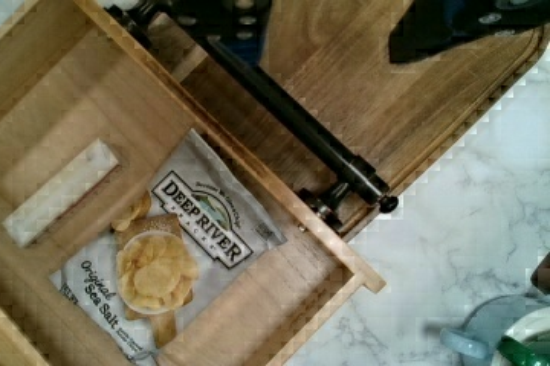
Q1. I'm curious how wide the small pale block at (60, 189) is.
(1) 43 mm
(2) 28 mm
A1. 2

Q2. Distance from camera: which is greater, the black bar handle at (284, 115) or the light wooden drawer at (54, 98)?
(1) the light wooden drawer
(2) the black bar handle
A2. 1

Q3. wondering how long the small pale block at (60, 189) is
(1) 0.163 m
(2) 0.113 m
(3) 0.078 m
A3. 2

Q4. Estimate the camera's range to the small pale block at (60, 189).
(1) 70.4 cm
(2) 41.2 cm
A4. 2

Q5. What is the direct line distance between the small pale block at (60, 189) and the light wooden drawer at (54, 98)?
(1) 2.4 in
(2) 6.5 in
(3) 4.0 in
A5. 3

